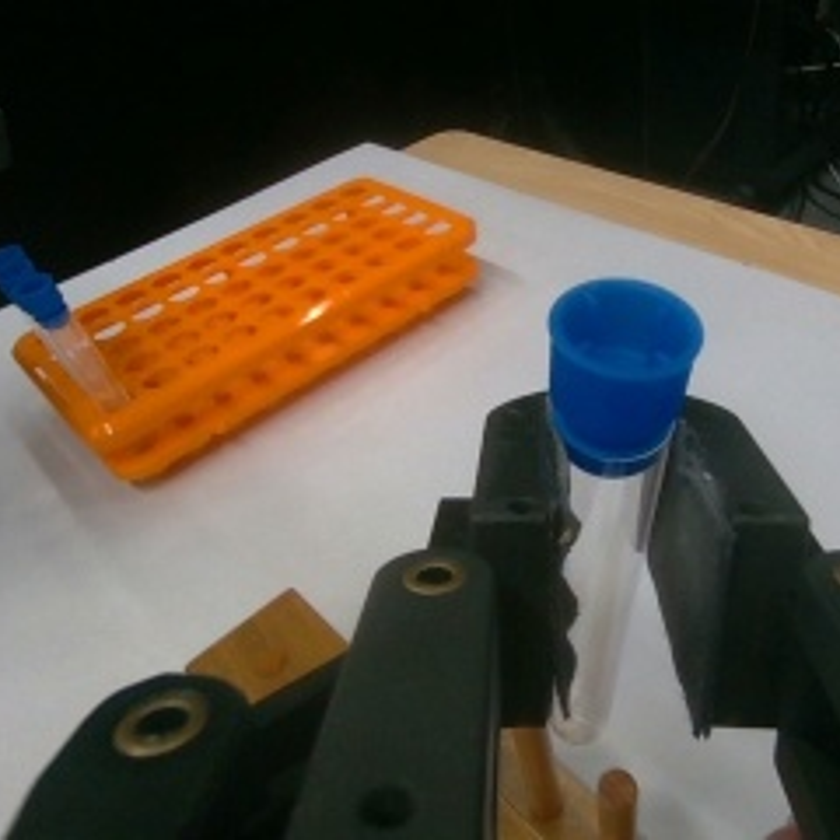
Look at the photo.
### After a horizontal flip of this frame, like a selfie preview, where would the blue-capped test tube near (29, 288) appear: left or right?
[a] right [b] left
a

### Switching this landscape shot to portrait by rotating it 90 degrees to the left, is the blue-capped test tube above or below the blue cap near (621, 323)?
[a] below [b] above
a

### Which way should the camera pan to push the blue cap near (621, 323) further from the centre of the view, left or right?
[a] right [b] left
b

